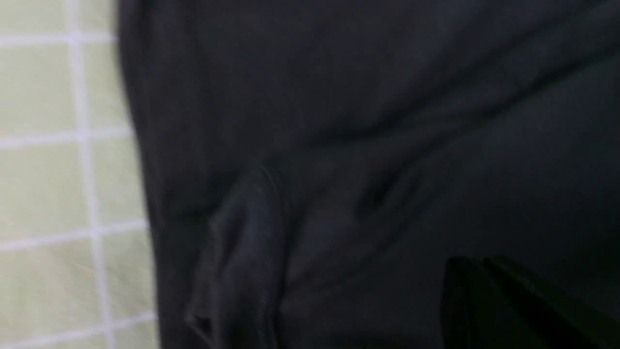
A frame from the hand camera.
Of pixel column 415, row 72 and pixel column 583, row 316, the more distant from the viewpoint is pixel column 415, row 72.
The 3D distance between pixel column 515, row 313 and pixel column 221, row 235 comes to 0.11 meters.
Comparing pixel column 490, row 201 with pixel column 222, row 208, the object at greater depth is pixel column 490, row 201.
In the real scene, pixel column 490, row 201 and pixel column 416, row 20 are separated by 0.09 meters, point to point.
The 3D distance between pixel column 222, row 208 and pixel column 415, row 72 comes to 0.10 meters.
